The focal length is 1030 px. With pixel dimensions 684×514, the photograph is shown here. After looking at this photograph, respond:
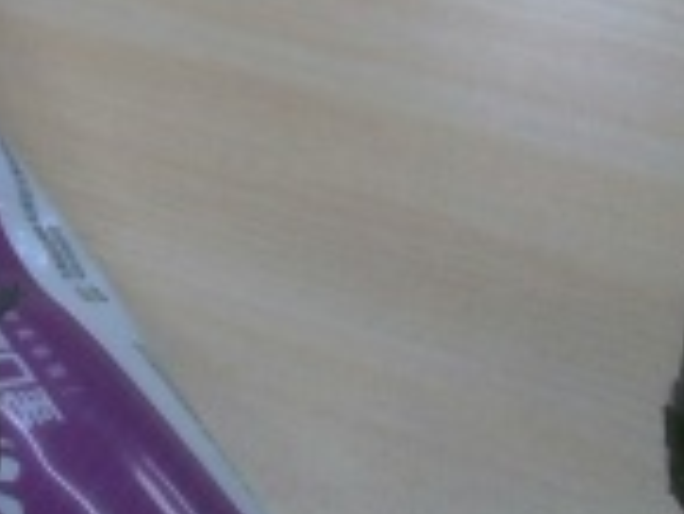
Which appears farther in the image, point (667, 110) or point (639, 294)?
point (667, 110)

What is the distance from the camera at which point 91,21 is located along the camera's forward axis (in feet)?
0.729

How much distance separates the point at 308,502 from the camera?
0.157 meters

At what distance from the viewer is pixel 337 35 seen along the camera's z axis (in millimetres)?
218

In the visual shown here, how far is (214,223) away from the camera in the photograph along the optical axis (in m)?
0.189

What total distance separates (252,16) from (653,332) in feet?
0.350

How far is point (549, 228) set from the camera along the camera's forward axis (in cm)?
18.8

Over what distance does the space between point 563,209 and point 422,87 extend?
4.0cm

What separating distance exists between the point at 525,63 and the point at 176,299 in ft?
0.288

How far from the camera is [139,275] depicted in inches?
7.17

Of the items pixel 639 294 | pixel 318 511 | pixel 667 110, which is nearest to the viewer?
pixel 318 511

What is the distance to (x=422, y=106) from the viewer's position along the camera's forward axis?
0.676ft

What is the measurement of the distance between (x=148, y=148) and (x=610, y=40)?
9.7 cm

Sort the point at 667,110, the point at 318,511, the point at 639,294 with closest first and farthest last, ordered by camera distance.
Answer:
the point at 318,511
the point at 639,294
the point at 667,110

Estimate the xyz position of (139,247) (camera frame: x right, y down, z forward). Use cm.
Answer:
(-3.8, -0.2, 18.6)

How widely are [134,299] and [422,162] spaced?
0.199 ft

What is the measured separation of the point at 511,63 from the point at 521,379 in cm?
7.3

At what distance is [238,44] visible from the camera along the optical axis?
0.712 ft

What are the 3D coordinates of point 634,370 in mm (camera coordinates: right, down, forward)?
(47, 18, 172)

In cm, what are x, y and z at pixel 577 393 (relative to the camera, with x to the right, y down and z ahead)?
(3.7, 2.2, 16.9)

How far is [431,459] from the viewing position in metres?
0.162

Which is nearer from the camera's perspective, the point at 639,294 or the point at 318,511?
the point at 318,511
